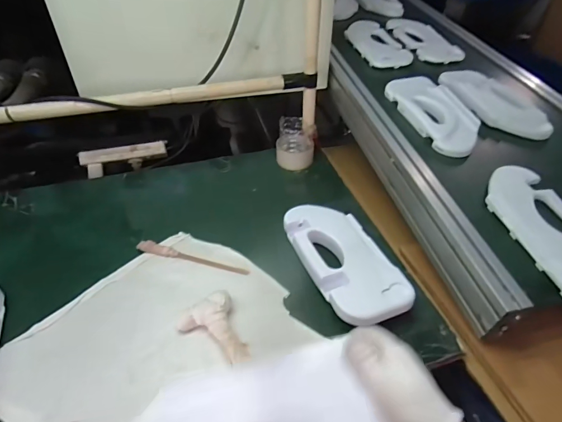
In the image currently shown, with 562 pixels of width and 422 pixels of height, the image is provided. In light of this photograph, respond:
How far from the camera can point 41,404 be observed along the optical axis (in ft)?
1.54

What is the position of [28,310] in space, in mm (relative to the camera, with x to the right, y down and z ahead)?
(-385, 152, 573)

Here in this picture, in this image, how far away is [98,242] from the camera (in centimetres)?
67.3

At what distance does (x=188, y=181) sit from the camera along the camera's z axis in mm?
809

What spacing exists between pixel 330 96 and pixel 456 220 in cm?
50.2

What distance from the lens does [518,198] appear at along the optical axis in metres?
0.56

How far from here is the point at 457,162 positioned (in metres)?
0.67

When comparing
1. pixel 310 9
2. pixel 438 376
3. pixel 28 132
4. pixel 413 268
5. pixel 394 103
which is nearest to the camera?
pixel 438 376

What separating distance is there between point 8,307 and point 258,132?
70.30 inches

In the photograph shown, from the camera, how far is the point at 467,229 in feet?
1.76

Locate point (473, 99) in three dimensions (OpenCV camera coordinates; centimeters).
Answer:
(40.6, -23.3, 75.9)

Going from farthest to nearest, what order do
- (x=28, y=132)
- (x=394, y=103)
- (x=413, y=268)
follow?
(x=28, y=132)
(x=394, y=103)
(x=413, y=268)

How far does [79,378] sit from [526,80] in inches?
42.50

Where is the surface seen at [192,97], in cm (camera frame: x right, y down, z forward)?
(-17.5, -22.5, 73.3)

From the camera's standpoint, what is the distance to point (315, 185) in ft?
2.54

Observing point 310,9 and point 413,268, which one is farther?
point 310,9

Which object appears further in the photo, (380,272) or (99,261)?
(99,261)

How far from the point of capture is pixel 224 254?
25.50 inches

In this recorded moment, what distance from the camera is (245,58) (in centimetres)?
79.2

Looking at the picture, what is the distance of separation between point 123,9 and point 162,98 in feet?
0.75

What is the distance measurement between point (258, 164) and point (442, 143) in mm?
392

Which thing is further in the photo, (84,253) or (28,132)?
(28,132)

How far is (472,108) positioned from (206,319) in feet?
2.15
